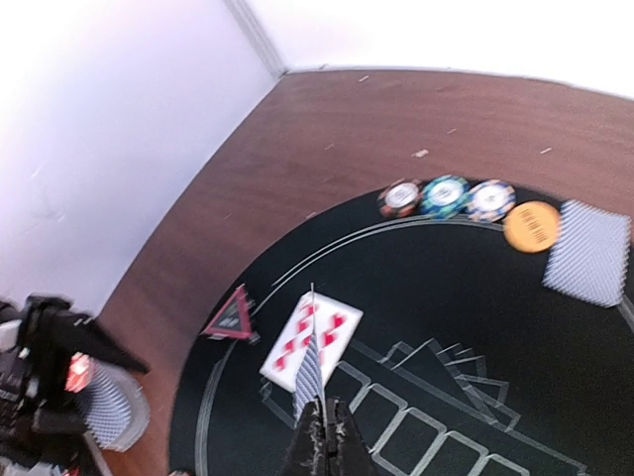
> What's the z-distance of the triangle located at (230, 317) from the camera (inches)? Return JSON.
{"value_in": 12.7}
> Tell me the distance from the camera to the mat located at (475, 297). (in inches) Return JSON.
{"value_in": 9.7}
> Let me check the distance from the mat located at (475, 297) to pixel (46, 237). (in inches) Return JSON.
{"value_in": 23.7}
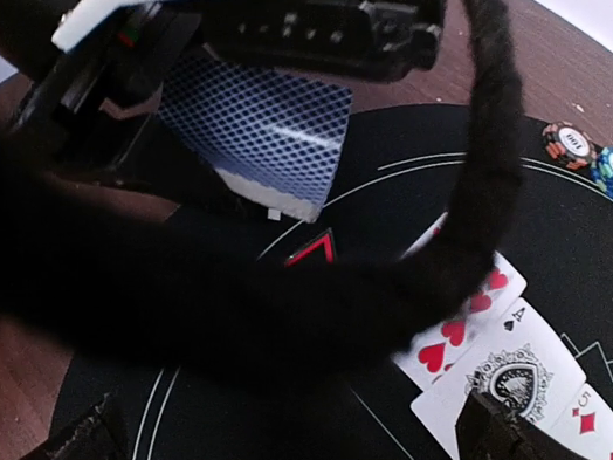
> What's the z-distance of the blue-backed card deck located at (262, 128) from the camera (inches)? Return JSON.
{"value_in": 5.7}
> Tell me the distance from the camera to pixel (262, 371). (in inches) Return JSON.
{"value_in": 6.6}
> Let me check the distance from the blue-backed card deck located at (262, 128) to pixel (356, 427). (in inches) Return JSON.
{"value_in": 5.1}
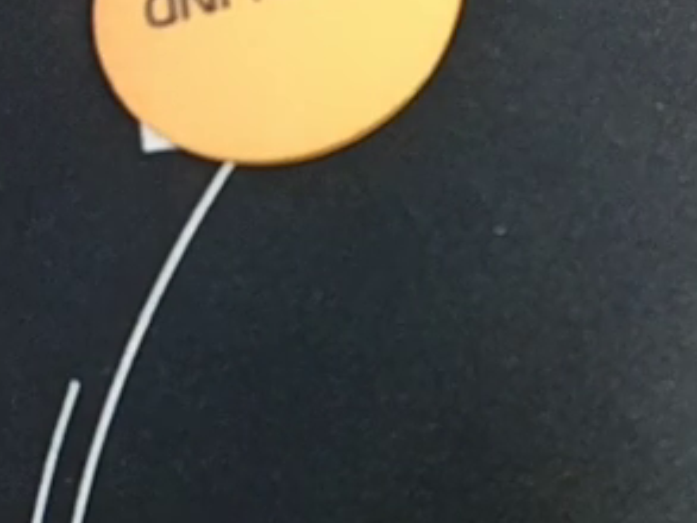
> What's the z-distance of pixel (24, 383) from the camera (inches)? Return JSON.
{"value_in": 4.0}
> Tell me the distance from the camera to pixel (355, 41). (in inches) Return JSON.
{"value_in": 3.8}
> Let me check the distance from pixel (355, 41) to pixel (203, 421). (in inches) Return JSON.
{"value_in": 2.0}
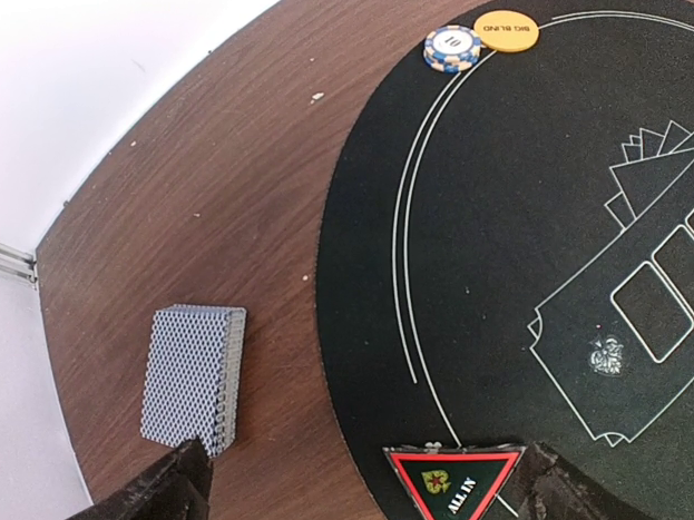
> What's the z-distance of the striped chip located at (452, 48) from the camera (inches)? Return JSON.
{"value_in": 8.9}
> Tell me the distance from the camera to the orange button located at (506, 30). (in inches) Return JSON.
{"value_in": 8.8}
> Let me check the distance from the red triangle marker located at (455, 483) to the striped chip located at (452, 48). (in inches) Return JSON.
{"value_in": 10.4}
